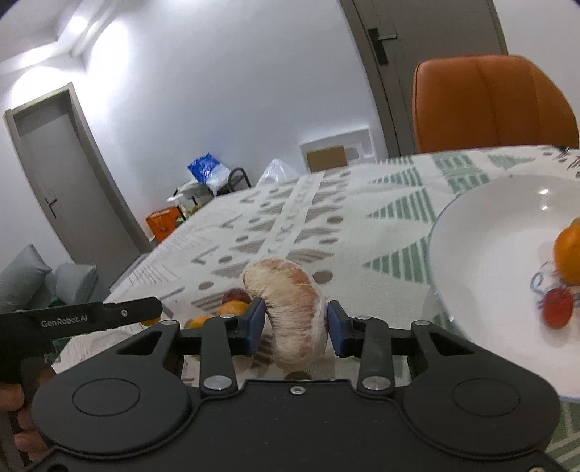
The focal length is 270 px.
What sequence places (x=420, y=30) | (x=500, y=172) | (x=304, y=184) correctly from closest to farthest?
(x=500, y=172) → (x=304, y=184) → (x=420, y=30)

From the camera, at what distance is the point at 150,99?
1.740 m

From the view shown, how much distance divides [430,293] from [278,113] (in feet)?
5.431

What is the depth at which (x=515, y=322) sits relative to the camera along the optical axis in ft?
0.398

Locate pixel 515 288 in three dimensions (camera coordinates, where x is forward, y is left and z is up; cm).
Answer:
(13.9, -14.9, -3.3)

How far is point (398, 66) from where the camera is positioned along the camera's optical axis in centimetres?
119.7

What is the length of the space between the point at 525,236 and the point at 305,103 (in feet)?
5.165

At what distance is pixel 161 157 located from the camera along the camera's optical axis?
80.96 inches

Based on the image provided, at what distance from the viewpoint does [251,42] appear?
4.366 feet

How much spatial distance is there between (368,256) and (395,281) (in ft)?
0.132

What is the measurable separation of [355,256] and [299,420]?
0.196 metres

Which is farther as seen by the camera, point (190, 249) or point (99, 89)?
point (99, 89)

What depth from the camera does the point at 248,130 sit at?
171.2 cm

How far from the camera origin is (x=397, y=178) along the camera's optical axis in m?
0.332

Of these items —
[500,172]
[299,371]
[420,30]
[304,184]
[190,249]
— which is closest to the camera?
[299,371]

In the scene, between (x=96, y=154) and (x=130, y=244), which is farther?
(x=130, y=244)

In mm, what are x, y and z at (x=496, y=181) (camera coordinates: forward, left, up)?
(187, -174, 51)

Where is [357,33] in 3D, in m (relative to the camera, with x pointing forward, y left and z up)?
(1.146, -0.330, 1.138)

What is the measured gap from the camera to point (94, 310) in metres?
0.126

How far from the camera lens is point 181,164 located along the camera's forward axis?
2036mm

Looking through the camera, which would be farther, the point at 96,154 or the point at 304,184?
the point at 96,154

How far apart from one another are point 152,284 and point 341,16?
62.15 inches

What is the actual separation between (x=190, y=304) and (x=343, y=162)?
4.909ft
